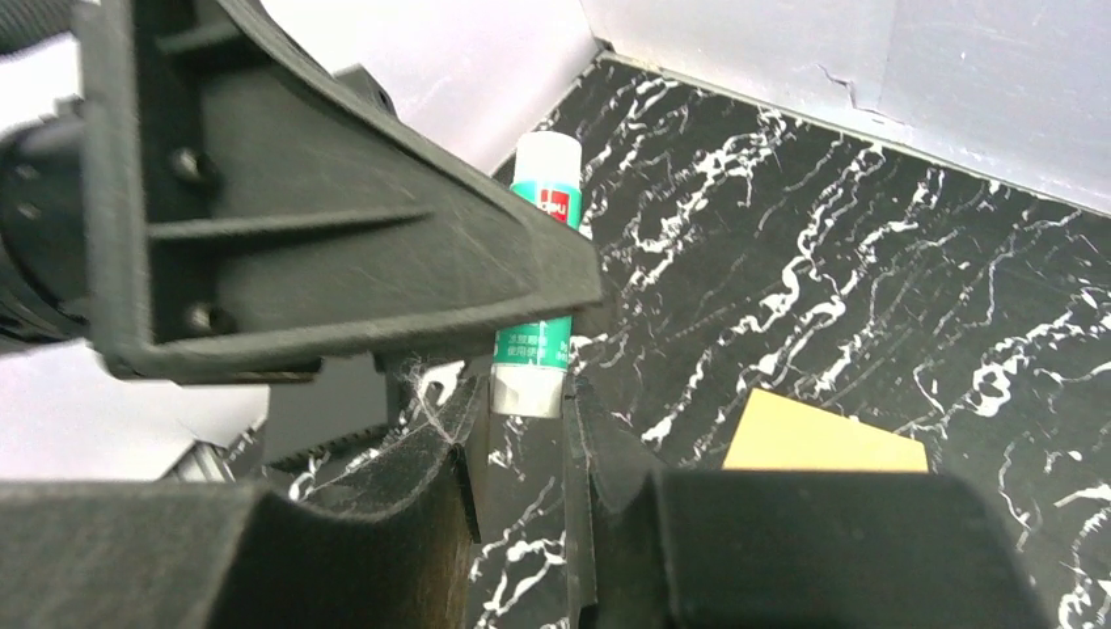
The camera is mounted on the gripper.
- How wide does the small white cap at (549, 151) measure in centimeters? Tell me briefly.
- 1.7 centimetres
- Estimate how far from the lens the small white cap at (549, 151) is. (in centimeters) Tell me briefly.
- About 14.8 centimetres.
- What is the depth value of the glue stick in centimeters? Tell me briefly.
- The depth is 14.1 centimetres.
